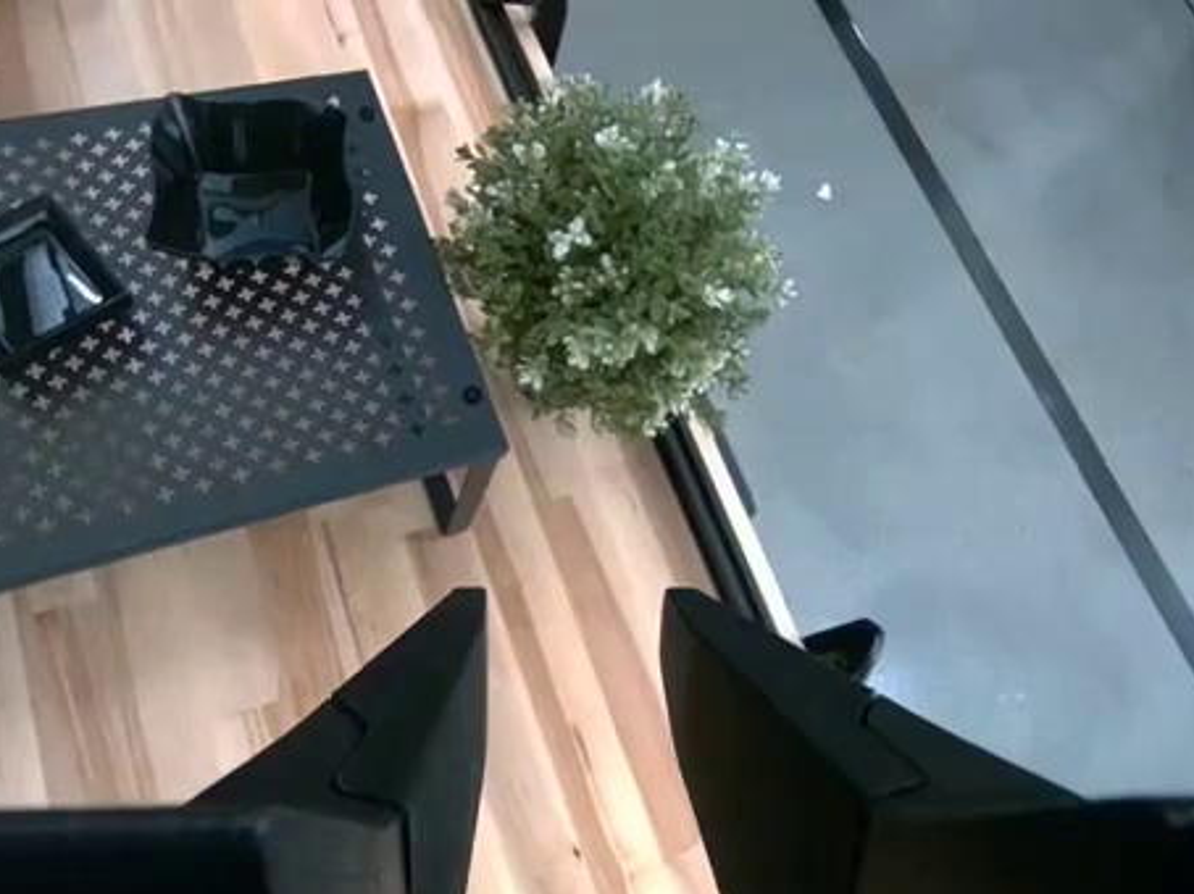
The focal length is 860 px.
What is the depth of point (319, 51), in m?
0.653
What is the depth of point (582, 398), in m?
0.453
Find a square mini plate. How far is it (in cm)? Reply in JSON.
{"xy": [24, 280], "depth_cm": 36.8}
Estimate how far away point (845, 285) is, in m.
1.749
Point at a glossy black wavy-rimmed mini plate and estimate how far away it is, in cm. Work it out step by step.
Position in the image: (253, 201)
Endpoints: (152, 177), (349, 182)
Apparent size = √((349 − 152)² + (182 − 177)²) = 197 px
True size ≈ 8.8 cm
Distance from the camera = focal length × true size ÷ apparent size = 860 × 8.8 ÷ 197 = 38.4 cm
